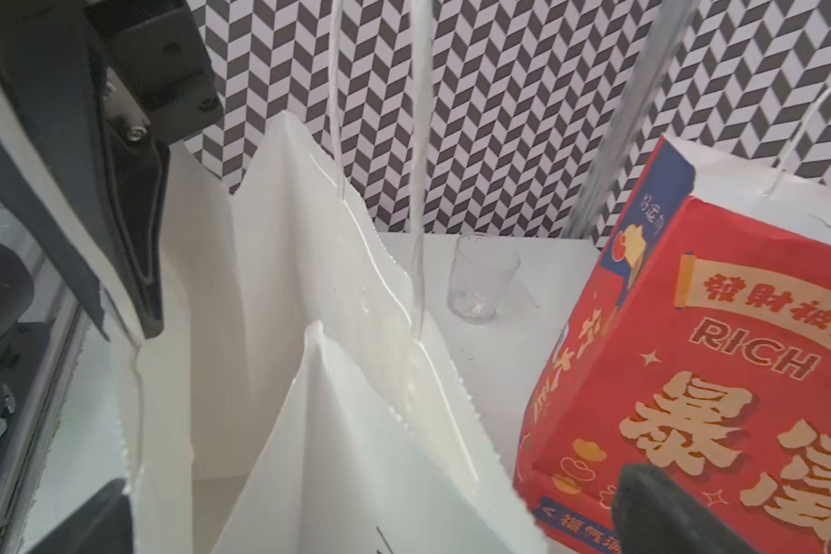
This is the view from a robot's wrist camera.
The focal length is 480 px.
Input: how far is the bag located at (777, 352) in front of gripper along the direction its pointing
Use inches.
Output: 5.2in from the fingertips.
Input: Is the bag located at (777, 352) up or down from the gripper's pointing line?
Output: For pointing at the bag located at (777, 352), the required vertical shift in gripper coordinates is down.
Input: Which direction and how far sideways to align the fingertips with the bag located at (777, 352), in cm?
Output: 21.3cm right to line up with the bag located at (777, 352).
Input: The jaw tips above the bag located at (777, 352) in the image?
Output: No.
